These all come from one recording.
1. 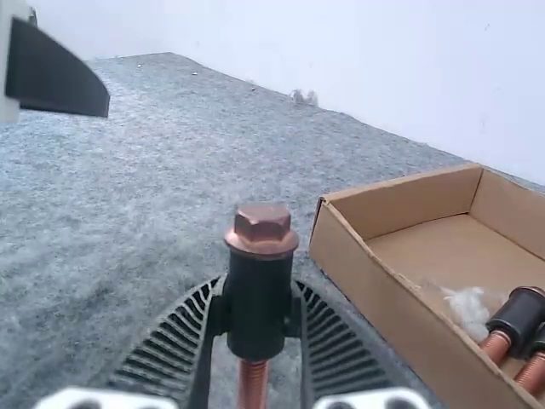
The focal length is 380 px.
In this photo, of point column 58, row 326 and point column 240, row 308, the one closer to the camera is point column 240, row 308.
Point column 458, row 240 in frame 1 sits 28.6 centimetres from the camera.
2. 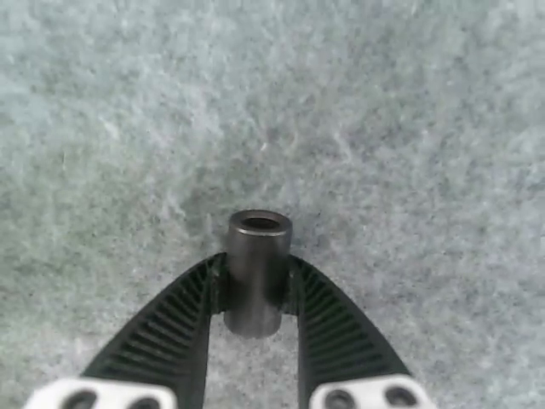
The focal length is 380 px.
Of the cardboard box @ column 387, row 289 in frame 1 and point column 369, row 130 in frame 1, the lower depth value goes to the cardboard box @ column 387, row 289 in frame 1.
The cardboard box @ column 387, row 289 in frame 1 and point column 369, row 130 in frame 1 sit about 35.4 centimetres from each other.
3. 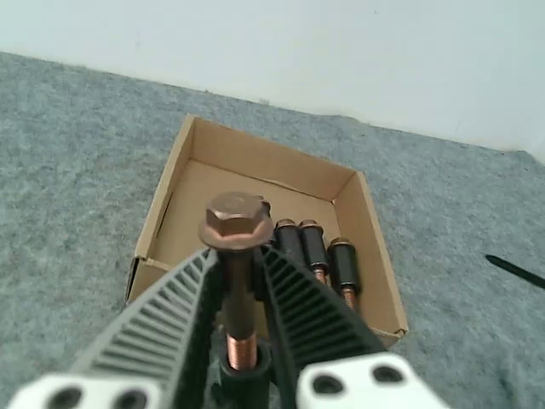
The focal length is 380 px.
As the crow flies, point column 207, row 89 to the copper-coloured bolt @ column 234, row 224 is 39.8 centimetres.
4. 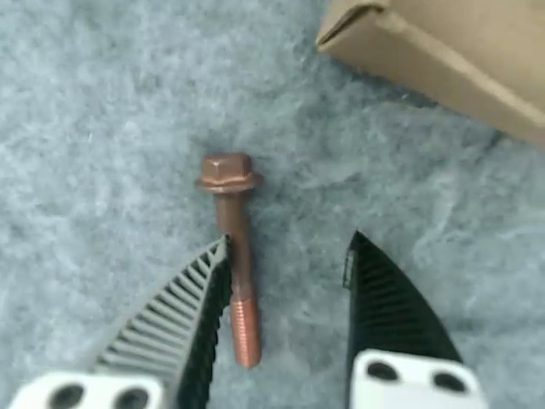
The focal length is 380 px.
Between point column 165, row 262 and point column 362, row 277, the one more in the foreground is point column 362, row 277.
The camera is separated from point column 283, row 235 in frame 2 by 10.7 centimetres.
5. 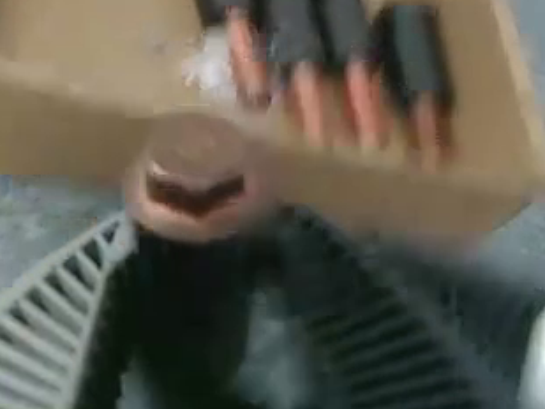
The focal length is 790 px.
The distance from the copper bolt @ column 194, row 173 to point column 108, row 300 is 2.2 centimetres.
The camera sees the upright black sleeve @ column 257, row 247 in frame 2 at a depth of 10.6 centimetres.
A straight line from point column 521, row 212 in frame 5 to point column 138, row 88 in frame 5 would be 12.2 centimetres long.
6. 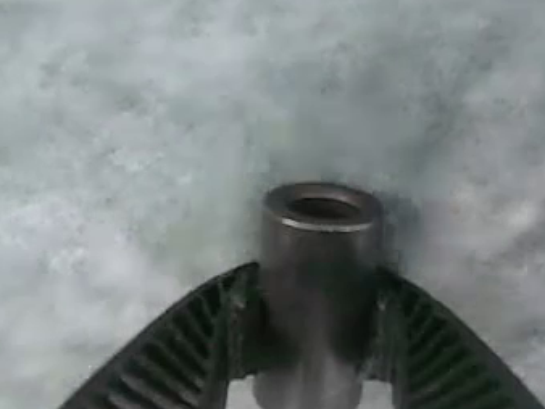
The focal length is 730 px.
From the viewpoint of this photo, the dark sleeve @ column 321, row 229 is 10.4 centimetres away.
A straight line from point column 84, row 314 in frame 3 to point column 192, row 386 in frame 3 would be 15.0 centimetres long.
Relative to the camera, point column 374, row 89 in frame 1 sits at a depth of 50.4 centimetres.
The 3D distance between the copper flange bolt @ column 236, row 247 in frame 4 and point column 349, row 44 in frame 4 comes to 6.6 centimetres.
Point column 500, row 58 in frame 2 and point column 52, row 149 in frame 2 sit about 14.0 centimetres from each other.
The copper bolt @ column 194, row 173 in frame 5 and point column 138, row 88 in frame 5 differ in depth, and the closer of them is the copper bolt @ column 194, row 173 in frame 5.
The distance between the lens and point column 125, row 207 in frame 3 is 28.4 centimetres.
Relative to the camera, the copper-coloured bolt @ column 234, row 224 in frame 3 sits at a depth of 11.0 centimetres.
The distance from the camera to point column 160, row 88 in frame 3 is 45.9 centimetres.
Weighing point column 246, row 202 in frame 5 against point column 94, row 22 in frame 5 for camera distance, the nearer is point column 246, row 202 in frame 5.
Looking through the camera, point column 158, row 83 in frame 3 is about 46.2 centimetres away.
